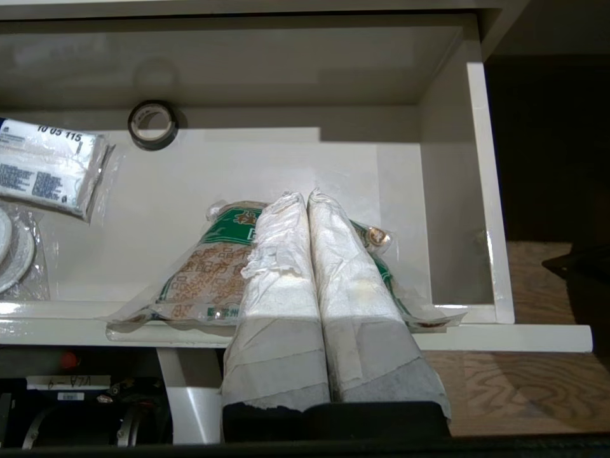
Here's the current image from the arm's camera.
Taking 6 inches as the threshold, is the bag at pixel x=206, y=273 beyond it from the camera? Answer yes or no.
yes
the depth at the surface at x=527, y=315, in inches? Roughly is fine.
About 36 inches.
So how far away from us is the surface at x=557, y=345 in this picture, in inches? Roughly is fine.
12 inches from the camera.
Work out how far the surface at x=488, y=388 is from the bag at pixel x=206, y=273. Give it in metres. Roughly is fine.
About 0.75 metres, straight-line.
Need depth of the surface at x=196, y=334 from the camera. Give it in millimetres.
Somewhere near 293 millimetres.
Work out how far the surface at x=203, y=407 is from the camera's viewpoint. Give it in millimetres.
582 millimetres.
